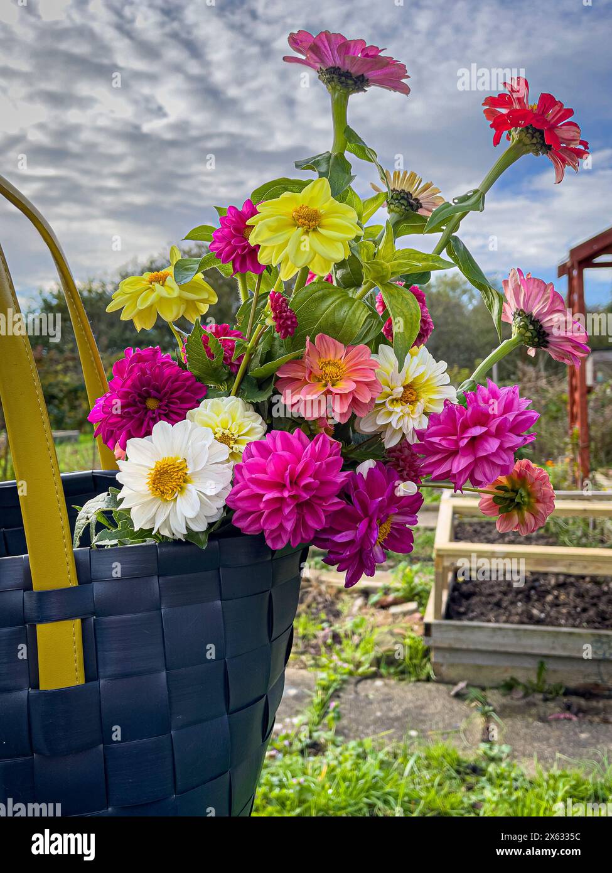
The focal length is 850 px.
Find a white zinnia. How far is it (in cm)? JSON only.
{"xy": [174, 479], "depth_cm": 58.3}
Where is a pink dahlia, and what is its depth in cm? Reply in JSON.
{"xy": [368, 522], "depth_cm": 61.4}
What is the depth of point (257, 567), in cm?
63.2
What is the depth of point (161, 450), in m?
0.601
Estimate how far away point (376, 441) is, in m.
0.668
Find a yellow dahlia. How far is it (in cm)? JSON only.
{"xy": [304, 230], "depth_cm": 60.1}
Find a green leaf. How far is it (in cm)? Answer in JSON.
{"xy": [477, 279], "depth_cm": 67.7}
